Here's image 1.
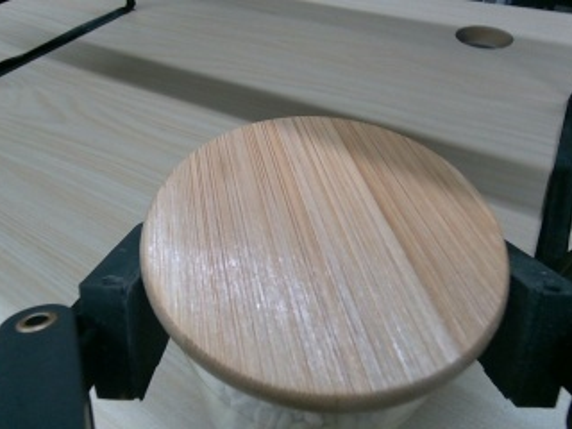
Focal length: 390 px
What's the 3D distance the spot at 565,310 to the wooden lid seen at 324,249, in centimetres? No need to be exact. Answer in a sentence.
The estimated distance from the wooden lid seen at 324,249 to the spot at 565,310 is 4 centimeters.

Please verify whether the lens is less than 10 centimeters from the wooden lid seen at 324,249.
yes

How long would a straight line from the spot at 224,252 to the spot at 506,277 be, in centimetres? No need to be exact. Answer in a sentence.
As the crow flies, the spot at 224,252 to the spot at 506,277 is 5 centimeters.

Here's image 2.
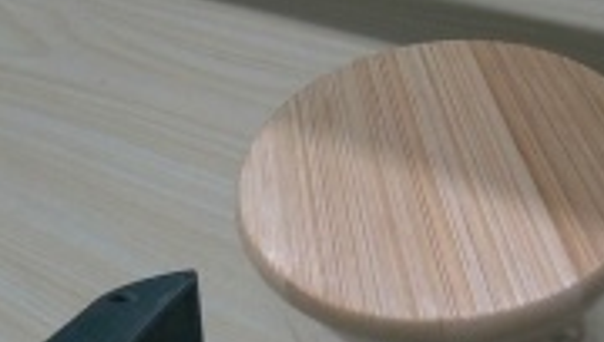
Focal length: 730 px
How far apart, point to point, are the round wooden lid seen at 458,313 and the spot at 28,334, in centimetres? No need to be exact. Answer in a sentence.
The round wooden lid seen at 458,313 and the spot at 28,334 are 17 centimeters apart.

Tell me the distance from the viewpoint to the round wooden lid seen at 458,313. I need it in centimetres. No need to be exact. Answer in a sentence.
The z-distance from the camera to the round wooden lid seen at 458,313 is 9 centimeters.

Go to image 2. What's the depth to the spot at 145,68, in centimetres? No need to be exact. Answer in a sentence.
The scene depth at the spot at 145,68 is 33 centimeters.

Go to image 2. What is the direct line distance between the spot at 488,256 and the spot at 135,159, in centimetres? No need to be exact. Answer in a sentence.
The spot at 488,256 and the spot at 135,159 are 20 centimeters apart.

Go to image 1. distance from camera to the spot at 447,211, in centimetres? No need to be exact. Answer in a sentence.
The distance between the lens and the spot at 447,211 is 8 centimeters.

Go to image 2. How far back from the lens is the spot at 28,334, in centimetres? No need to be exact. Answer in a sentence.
Seen from the camera, the spot at 28,334 lies at a depth of 23 centimeters.

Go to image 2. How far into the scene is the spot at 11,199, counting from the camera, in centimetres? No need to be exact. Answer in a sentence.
The range from the camera to the spot at 11,199 is 28 centimeters.

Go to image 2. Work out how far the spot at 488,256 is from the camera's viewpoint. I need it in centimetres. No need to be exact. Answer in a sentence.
The distance from the camera to the spot at 488,256 is 10 centimeters.

